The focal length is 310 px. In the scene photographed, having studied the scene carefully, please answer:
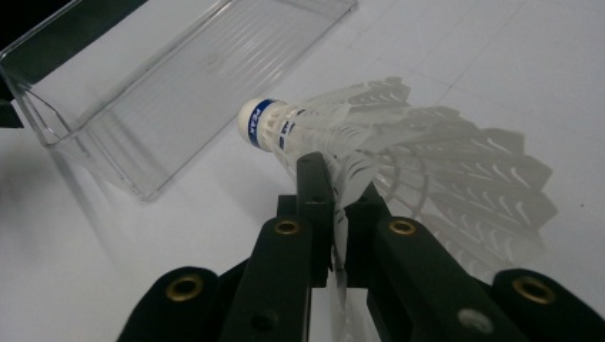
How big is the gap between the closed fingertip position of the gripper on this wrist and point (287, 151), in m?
0.038

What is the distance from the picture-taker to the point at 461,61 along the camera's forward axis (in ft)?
0.714

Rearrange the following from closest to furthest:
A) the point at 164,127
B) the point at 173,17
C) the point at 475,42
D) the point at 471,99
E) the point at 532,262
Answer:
the point at 532,262, the point at 471,99, the point at 475,42, the point at 164,127, the point at 173,17

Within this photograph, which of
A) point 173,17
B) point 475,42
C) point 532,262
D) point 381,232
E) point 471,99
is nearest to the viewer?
point 381,232

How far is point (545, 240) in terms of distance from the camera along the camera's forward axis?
0.487ft

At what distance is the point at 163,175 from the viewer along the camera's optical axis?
0.780 ft

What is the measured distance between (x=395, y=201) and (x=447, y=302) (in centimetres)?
12.2

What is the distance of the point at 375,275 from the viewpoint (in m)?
0.075

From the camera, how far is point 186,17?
0.348m

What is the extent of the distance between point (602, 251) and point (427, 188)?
3.15 inches

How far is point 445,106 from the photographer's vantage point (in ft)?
0.663

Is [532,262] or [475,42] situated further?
[475,42]

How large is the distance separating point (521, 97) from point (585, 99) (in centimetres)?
3.2

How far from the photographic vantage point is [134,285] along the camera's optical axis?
0.650 ft

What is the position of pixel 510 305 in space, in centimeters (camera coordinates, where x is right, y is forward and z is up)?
(3.6, 5.4, -2.4)

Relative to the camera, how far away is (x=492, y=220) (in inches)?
6.19

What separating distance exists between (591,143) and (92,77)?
435 millimetres

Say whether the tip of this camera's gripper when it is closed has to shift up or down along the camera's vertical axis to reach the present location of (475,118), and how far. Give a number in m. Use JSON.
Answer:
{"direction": "up", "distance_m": 0.039}

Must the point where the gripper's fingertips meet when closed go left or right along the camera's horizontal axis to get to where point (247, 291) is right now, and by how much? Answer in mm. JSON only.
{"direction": "left", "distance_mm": 18}

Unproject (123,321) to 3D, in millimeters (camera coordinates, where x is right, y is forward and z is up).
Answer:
(-109, 188, -92)

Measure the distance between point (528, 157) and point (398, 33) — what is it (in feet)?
0.453

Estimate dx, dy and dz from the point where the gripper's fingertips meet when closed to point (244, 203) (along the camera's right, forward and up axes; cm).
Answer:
(-4.7, 9.5, -1.5)

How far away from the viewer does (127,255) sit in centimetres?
21.1

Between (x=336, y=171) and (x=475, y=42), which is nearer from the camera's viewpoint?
(x=336, y=171)

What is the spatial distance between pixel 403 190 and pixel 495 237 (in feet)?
0.162

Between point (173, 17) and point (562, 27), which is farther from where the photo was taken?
point (173, 17)

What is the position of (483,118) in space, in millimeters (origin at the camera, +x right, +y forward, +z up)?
(112, 191, 32)
